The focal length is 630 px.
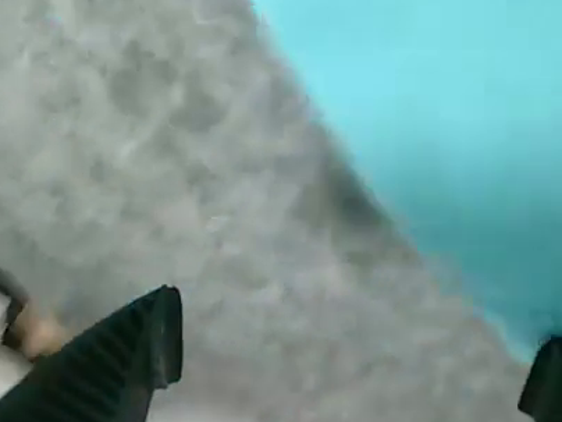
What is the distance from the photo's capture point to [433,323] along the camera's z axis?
0.161 metres

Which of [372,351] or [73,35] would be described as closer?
[73,35]

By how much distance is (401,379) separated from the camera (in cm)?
17.6

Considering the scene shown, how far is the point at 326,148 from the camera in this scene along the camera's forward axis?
13.3 cm

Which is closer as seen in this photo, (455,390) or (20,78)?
(20,78)

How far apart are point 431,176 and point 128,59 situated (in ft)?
0.217

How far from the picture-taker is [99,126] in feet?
0.462

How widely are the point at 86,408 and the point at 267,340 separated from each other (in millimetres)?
89

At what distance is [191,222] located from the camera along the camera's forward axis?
15.5 centimetres

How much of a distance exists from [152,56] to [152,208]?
0.137 feet

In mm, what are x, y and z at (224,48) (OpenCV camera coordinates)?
(-11, -32, 123)

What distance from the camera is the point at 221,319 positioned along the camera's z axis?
0.175 m

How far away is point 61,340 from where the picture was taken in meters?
0.201

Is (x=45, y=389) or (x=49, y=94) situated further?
(x=49, y=94)

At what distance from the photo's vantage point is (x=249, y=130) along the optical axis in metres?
0.134

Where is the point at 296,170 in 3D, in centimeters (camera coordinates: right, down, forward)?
(0.3, -0.9, 13.8)

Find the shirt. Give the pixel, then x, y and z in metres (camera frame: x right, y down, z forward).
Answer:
(495,192), at (0.042, -0.004, 0.126)

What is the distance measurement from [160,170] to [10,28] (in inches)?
1.74
